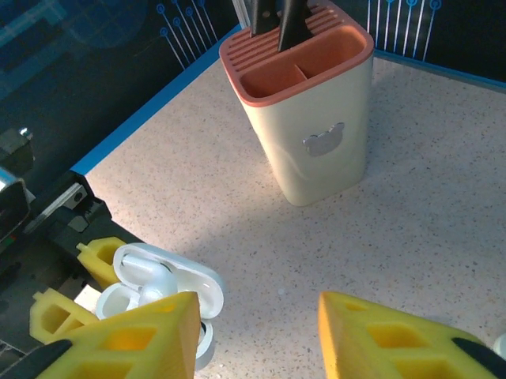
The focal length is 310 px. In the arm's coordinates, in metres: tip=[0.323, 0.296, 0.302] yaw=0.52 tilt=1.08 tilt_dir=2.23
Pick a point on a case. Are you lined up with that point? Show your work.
Case: at (194, 283)
Going straight down, the gripper lands at: (330, 376)
Offset right in the picture ≈ -0.039 m
Offset up in the picture ≈ 0.022 m
Picture right, in the arm's axes = (cos(yaw), sin(yaw)) = (cos(0.52), sin(0.52)) = (0.868, 0.497)
Picture up, in the arm's axes = (-sin(yaw), cos(yaw)) = (-0.497, 0.868)
Move = offset right × picture right + offset up × picture up = -0.039 × (0.868, 0.497) + 0.022 × (-0.497, 0.868) = (-0.045, 0.000) m
Goal = tip + move = (0.323, 0.296) + (-0.045, 0.000) = (0.278, 0.296) m
Length of the move = √((-0.045)² + 0.000²) = 0.045 m
Lined up (within 0.02 m)? 0.045 ≥ 0.02, so no
